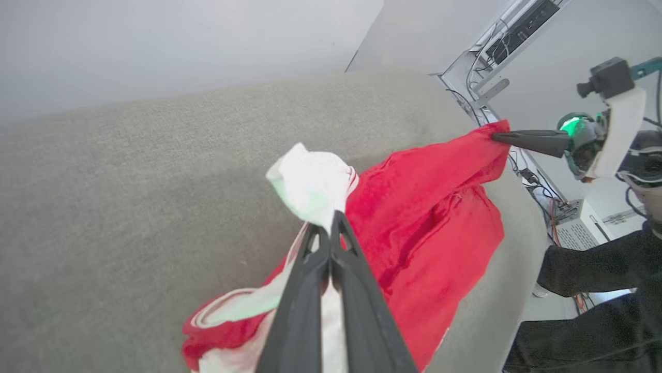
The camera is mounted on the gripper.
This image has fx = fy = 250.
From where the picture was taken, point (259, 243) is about twenty-five centimetres away.
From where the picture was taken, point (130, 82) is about thirty-seven centimetres away.
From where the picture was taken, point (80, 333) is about seventeen centimetres away.
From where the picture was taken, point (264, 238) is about twenty-six centimetres away.
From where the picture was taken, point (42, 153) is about twenty-two centimetres away.
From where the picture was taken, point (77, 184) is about twenty-two centimetres away.
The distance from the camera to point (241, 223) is twenty-five centimetres.
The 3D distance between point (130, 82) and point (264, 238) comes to thirty-three centimetres.
